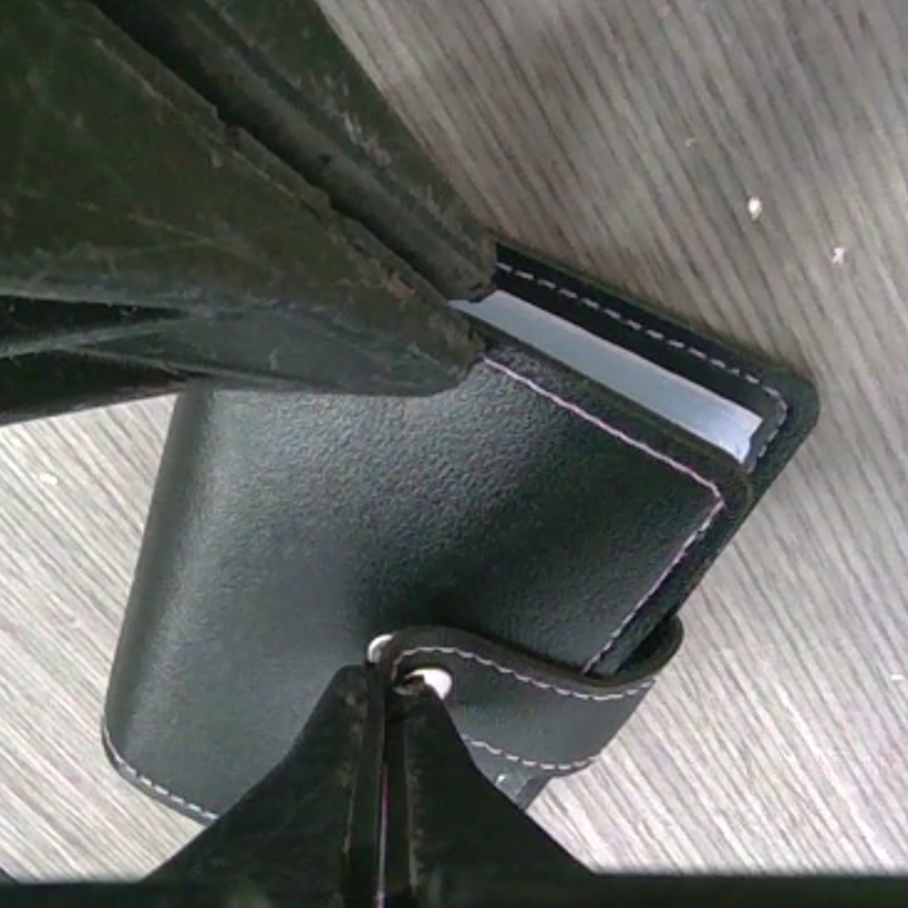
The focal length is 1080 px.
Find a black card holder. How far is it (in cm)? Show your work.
Location: (482, 527)
Edges: (166, 447), (659, 670)
Apparent size = √((659 - 166)² + (670 - 447)²) = 541 px
Physical size ≈ 7.5 cm
Distance = focal length · physical size / apparent size = 1080 · 7.5 / 541 = 15.0 cm
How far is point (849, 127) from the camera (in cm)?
11.7
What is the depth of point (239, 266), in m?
0.074
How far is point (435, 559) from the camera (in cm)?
14.2
